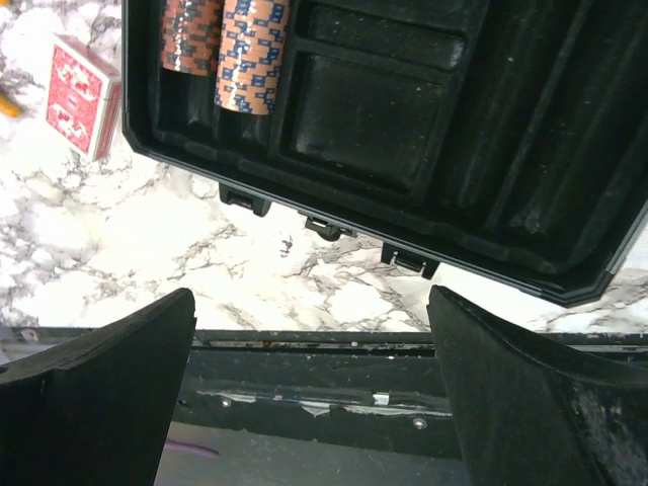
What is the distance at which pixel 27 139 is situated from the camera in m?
0.426

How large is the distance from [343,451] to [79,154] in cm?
42.6

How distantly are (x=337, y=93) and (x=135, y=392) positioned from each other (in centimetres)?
21.6

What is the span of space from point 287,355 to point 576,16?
35.9cm

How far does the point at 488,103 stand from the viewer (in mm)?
229

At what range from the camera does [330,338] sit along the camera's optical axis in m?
0.383

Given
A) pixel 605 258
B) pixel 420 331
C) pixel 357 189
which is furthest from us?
pixel 420 331

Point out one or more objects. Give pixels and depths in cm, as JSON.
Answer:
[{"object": "case", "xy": [365, 112], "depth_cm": 25.7}]

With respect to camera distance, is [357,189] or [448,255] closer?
[448,255]

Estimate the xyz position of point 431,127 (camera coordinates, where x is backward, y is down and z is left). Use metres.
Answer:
(-0.245, -0.074, -0.065)

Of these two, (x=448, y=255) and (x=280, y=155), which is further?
(x=280, y=155)

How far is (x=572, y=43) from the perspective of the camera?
0.622 ft

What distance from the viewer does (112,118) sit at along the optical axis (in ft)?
1.187

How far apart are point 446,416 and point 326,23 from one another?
0.336 meters

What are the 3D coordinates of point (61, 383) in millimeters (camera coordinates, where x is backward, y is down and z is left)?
(-74, 26, 50)

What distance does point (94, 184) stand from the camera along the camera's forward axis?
0.416 metres

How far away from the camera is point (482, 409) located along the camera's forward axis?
3.90 inches

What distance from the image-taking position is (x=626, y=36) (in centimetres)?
19.5
